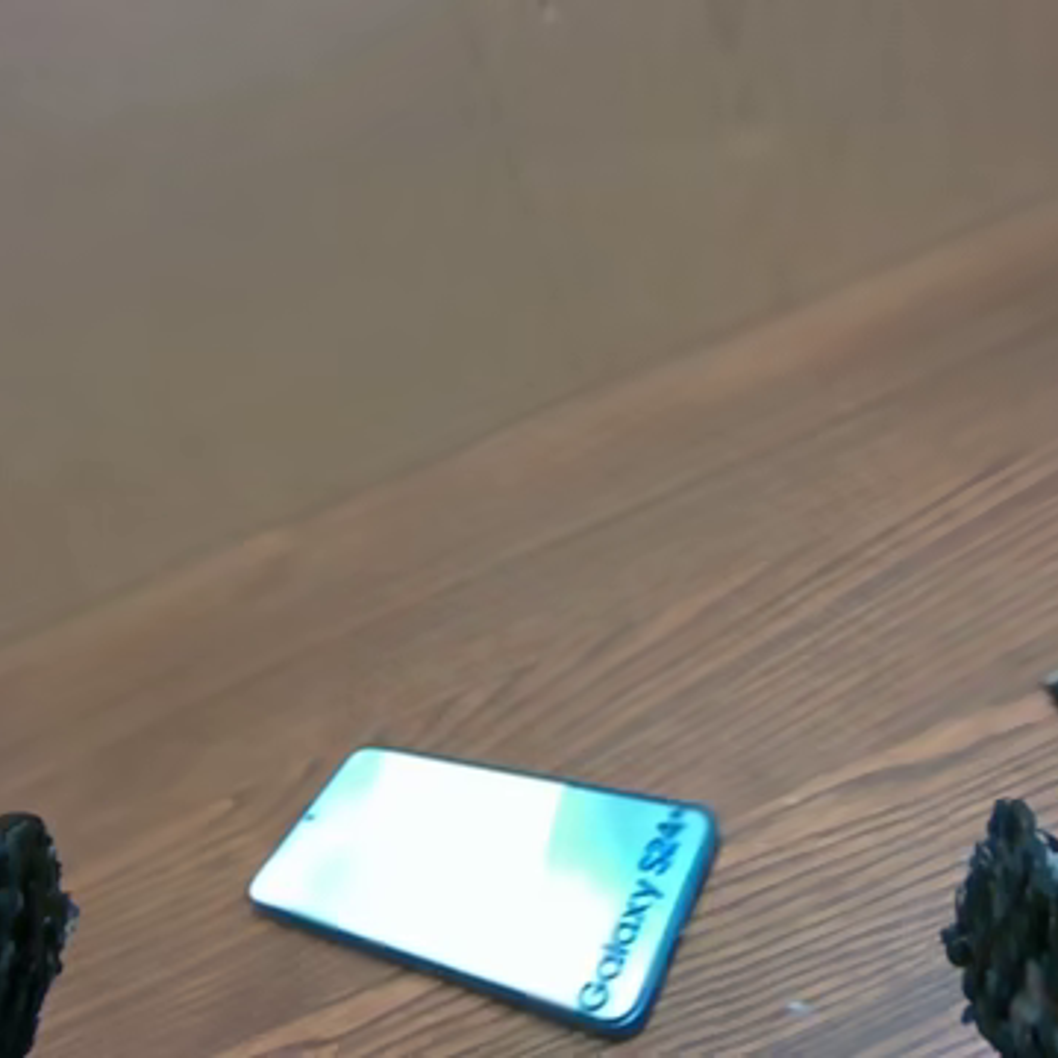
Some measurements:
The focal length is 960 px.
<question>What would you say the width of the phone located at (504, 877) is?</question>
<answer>Approximately 7 centimetres.</answer>
